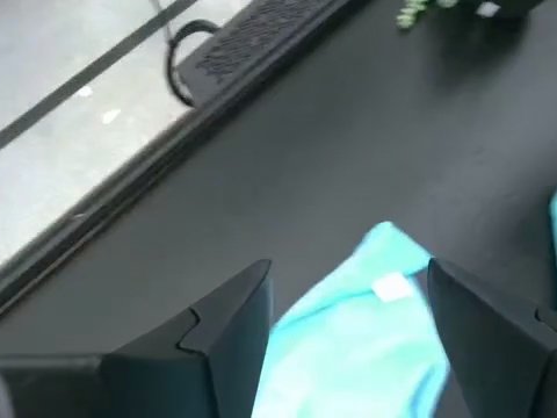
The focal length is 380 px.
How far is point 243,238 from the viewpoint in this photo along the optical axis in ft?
1.12

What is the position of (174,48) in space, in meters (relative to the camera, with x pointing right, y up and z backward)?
(-0.319, 0.500, -1.209)

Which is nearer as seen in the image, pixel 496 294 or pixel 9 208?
pixel 496 294

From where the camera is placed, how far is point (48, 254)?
35.5 cm

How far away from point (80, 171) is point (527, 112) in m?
1.44

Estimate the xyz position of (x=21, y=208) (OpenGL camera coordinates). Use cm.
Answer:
(-89.4, 0.1, -140.8)

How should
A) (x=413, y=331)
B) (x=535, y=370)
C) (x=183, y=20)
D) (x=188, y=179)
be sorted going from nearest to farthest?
(x=535, y=370)
(x=413, y=331)
(x=188, y=179)
(x=183, y=20)

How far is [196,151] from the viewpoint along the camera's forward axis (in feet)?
1.26

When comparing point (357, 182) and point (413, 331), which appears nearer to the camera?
point (413, 331)

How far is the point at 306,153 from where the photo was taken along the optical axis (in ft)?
1.19

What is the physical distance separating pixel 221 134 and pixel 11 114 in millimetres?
1574

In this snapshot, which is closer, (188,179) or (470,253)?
(470,253)

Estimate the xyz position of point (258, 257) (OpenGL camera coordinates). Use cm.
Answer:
(-1.7, -4.2, -33.4)

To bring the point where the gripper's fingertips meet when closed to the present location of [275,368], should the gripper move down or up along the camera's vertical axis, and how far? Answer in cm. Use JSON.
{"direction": "down", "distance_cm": 10.2}

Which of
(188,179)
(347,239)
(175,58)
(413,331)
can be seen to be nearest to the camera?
(413,331)

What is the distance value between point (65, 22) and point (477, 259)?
6.476ft

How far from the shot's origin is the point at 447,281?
8.8 centimetres

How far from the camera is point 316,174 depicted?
1.156 feet

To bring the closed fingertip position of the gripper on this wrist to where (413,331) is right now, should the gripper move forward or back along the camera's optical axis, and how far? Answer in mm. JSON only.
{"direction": "forward", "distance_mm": 172}

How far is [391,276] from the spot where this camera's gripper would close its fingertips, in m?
0.20

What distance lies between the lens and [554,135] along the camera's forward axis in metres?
0.33

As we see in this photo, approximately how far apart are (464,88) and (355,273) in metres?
0.22

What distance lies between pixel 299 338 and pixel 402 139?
0.669ft

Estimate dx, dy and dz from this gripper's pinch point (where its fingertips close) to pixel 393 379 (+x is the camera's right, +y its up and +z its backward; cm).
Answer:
(6.4, -10.7, -16.3)

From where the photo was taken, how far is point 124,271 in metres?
0.35

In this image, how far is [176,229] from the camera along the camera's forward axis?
35.7cm

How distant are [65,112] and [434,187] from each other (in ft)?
5.20
